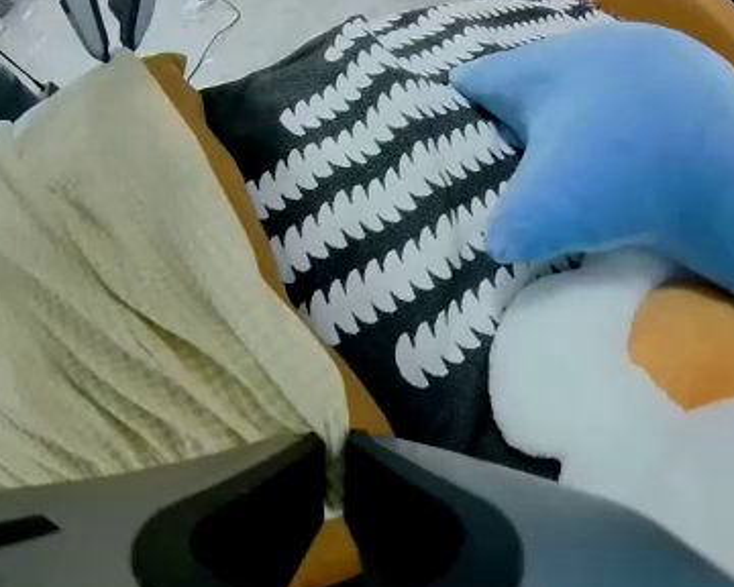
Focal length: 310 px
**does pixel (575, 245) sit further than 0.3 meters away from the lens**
no

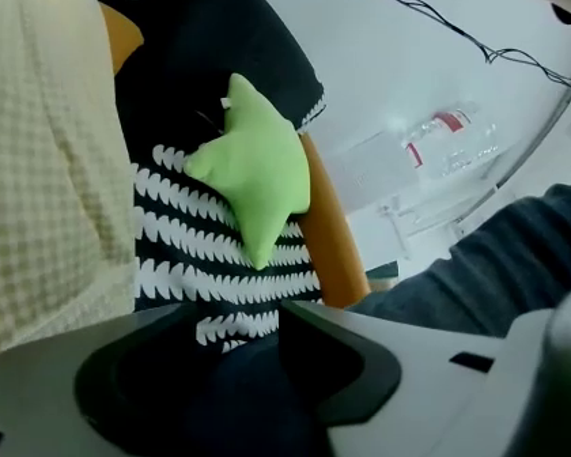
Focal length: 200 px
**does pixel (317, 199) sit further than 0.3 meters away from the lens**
yes

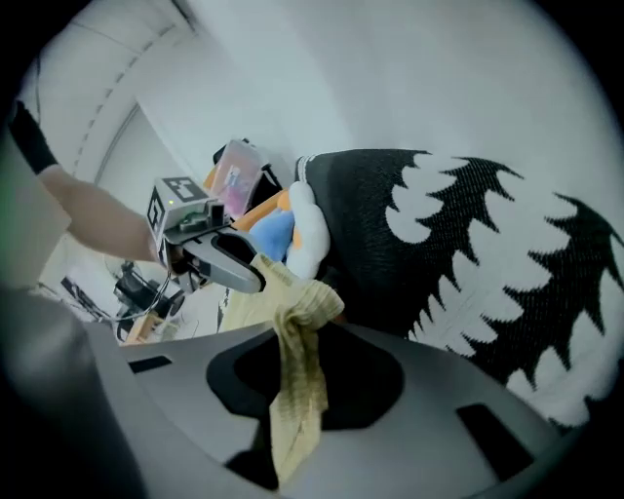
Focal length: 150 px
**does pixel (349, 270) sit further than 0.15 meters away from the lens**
yes

